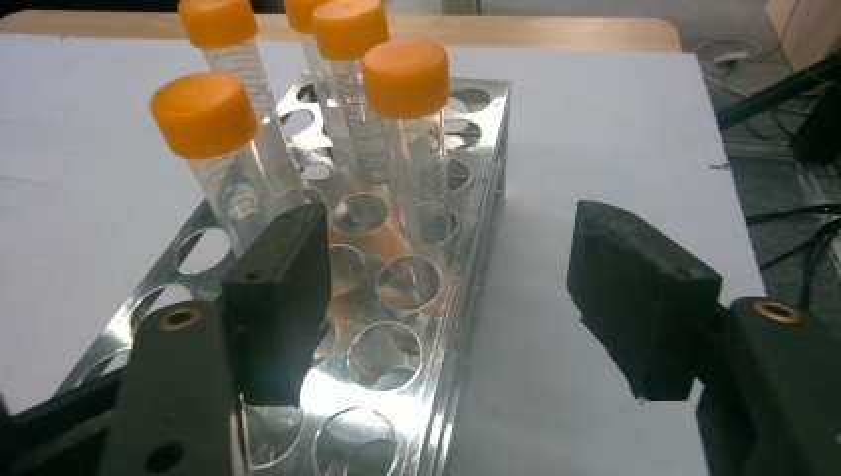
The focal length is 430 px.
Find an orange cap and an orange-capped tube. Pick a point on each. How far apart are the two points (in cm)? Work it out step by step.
Orange cap: pixel (203, 114), depth ≈ 9.2 cm
Orange-capped tube: pixel (403, 64), depth ≈ 9.7 cm
Gap across the image ≈ 4.4 cm
Depth gap = 9.7 − 9.2 = 0.5 cm
Total distance = √(gap across the image² + depth gap²) = √(4.4² + 0.5²) = 4.4 cm
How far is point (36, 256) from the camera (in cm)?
25.2
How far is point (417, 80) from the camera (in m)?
0.096
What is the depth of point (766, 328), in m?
0.063
